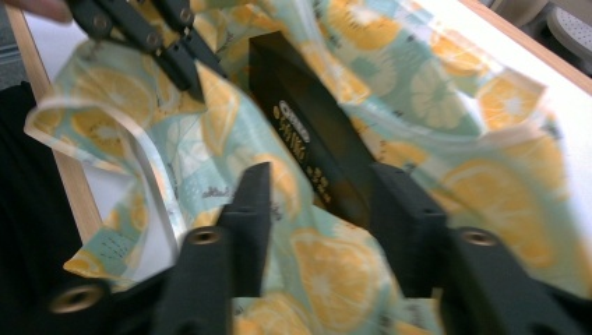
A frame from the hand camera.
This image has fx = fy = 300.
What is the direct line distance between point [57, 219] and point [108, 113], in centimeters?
approximately 15.3 cm
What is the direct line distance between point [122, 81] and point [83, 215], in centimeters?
approximately 9.5 cm
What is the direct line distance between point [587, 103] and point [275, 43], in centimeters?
approximately 36.2 cm
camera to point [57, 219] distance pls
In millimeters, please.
approximately 274 mm
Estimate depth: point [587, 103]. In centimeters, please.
approximately 33.9 cm
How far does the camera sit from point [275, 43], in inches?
approximately 8.9 in
